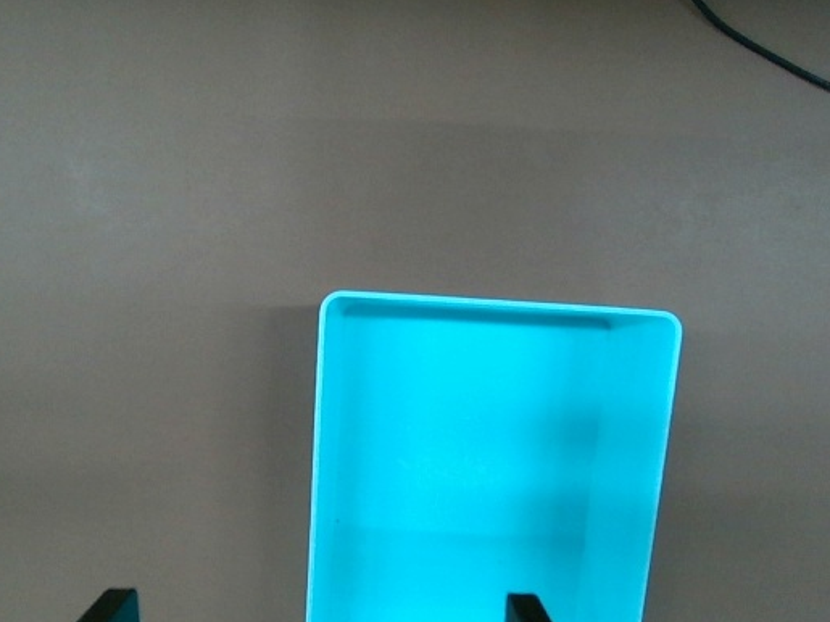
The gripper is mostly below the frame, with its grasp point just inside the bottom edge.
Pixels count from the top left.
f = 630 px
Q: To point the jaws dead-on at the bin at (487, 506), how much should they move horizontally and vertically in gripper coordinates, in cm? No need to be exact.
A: 11 centimeters right, then 9 centimeters down
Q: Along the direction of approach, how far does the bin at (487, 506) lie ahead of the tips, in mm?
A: 360 millimeters
